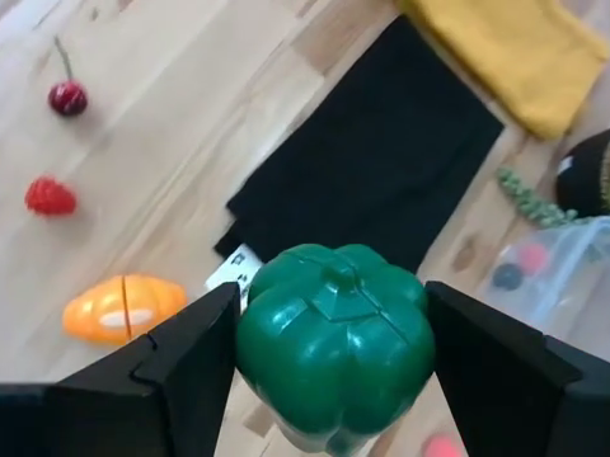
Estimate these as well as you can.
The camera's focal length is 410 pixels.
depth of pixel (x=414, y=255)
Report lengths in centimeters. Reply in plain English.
In this image, the depth of pixel (x=414, y=255) is roughly 34.6 centimeters.
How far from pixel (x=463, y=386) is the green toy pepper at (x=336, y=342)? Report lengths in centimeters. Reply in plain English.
The actual distance between the green toy pepper at (x=336, y=342) and pixel (x=463, y=386) is close to 2.8 centimeters.
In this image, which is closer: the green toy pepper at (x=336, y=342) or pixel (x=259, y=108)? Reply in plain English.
Between the green toy pepper at (x=336, y=342) and pixel (x=259, y=108), the one that comes first in depth is the green toy pepper at (x=336, y=342).
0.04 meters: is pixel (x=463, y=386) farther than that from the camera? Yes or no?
yes
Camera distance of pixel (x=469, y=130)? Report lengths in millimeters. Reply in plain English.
Pixel (x=469, y=130) lies at roughly 362 millimeters from the camera.
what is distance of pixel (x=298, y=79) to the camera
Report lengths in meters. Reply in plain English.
The camera sees pixel (x=298, y=79) at a depth of 0.327 meters.
